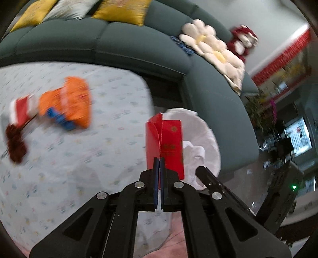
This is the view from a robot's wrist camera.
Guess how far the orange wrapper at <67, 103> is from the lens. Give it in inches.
8.2 inches
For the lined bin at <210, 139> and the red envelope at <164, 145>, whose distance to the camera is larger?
the lined bin
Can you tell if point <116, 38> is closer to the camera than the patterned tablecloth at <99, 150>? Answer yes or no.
no
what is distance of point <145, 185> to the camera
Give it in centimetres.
7.8 centimetres
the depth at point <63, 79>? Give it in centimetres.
26.3 centimetres
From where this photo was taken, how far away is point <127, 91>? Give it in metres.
0.360 metres
